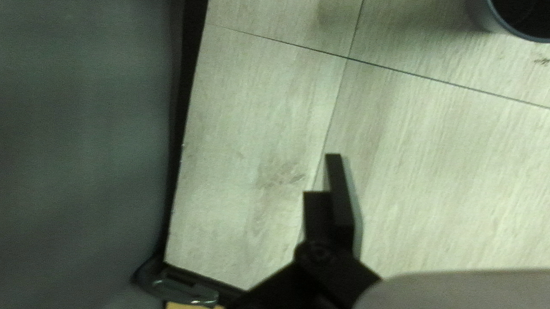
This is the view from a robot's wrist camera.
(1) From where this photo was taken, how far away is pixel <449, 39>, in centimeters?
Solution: 41.8 cm from the camera.
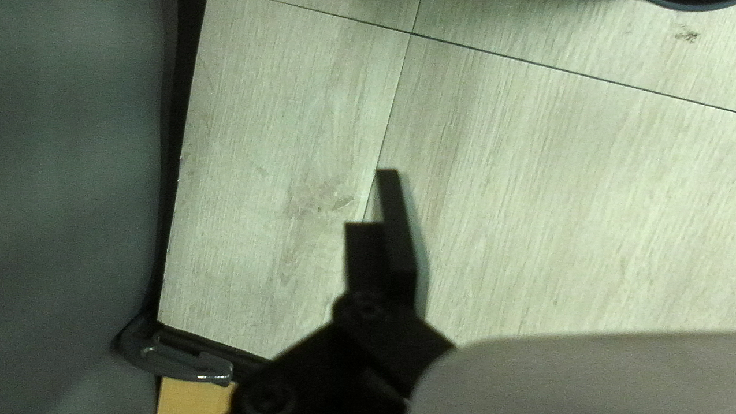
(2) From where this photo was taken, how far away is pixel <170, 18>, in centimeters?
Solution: 46.9 cm from the camera.
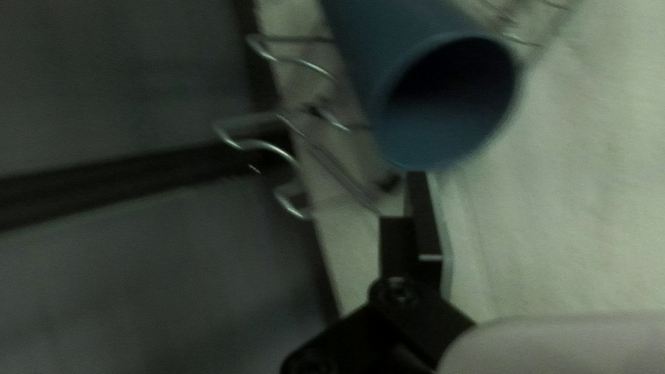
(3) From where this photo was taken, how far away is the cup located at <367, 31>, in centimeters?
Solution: 29.6 cm from the camera.
